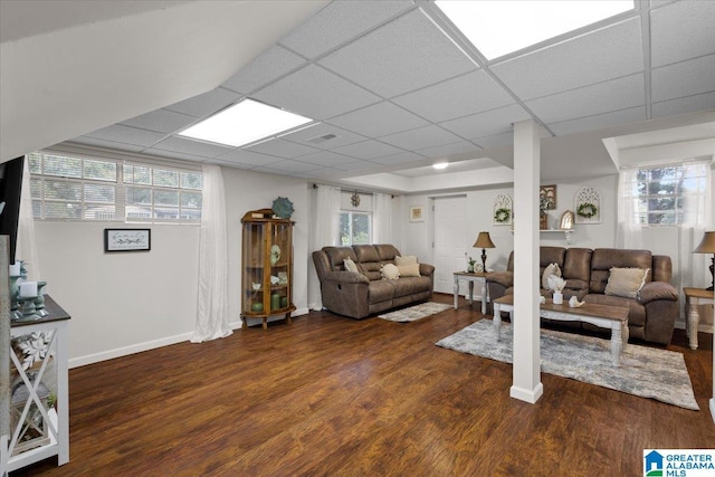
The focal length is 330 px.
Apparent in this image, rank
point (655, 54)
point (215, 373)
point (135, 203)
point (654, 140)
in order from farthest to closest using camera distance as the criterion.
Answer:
point (654, 140) > point (135, 203) > point (215, 373) > point (655, 54)

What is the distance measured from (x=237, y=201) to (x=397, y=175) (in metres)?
3.51

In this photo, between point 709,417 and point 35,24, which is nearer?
point 35,24

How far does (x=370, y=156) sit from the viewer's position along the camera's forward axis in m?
3.89

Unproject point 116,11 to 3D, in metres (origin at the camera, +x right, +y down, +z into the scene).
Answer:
(-0.51, -0.48, 0.69)

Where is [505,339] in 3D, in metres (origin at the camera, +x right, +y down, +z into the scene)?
(1.84, 1.25, 4.04)

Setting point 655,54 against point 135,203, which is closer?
point 655,54

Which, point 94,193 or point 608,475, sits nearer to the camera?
point 608,475

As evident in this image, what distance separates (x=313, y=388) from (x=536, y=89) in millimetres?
2815

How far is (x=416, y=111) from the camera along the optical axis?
242 cm

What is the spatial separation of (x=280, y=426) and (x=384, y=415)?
29.7 inches

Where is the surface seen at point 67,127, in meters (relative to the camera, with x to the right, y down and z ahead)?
(-1.05, -0.40, 1.18)

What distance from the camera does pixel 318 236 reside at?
5.90 m

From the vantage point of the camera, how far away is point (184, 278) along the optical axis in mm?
4121

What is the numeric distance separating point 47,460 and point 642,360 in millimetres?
5028

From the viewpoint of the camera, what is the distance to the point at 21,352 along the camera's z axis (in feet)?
6.34

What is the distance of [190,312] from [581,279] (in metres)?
5.58

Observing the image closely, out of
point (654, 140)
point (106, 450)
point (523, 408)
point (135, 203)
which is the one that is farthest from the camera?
point (654, 140)

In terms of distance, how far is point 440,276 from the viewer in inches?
290

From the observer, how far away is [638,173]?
4.86 metres

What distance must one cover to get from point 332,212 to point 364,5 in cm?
486

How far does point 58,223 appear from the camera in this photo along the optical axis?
3182mm

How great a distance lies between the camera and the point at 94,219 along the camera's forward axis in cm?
341
